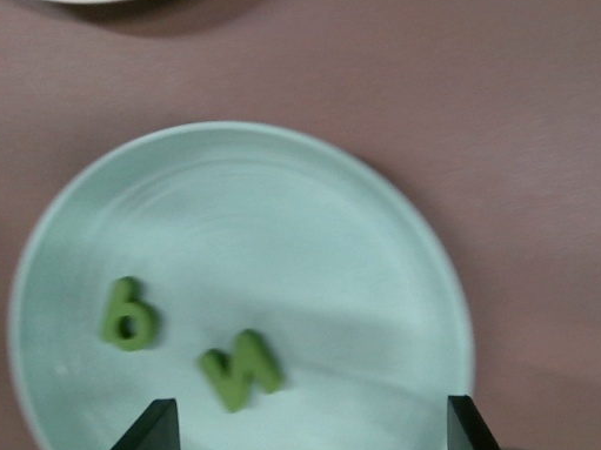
1. I'd like to know the vertical offset, gripper frame, from my fingers' line to the plate at (245, 227). Give it in metres. A rough figure will do.
up 0.06 metres
2. How far in front of the end effector tip, along its axis, is the plate at (245, 227), in metres? A rough figure will do.
0.05 metres
3. How far forward must the end effector still travel before its fingertips draw level with the green letter at (232, 374), in metres? A rough figure will do.
0.04 metres
4. The green letter at (232, 374) left of the gripper? Write 1 for yes and 0 for no.
1
5. Tell me if the plate at (245, 227) is further right than the fingers. Write 1 for yes and 0 for no.
0
